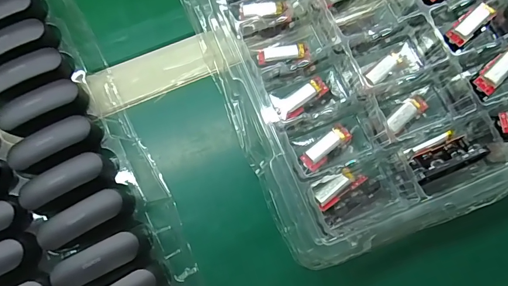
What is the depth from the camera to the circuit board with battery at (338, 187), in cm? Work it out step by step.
Edge pixels: (320, 210), (365, 175)
Physical size parallel to the image plane ≈ 4.4 cm
Size in the image = √((365 − 320)² + (210 − 175)²) = 57 px
Focal length ≈ 360 px
Depth = focal length × physical size ÷ size in the image = 360 × 4.4 ÷ 57 = 27.8 cm
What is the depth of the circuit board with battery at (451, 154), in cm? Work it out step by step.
Edge pixels: (416, 179), (486, 146)
Physical size parallel to the image plane ≈ 5.8 cm
Size in the image = √((486 − 416)² + (179 − 146)²) = 77 px
Depth = focal length × physical size ÷ size in the image = 360 × 5.8 ÷ 77 = 27.1 cm
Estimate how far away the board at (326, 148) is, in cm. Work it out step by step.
Edge pixels: (304, 166), (347, 129)
Physical size parallel to the image plane ≈ 4.5 cm
Size in the image = √((347 − 304)² + (166 − 129)²) = 57 px
Depth = focal length × physical size ÷ size in the image = 360 × 4.5 ÷ 57 = 28.4 cm
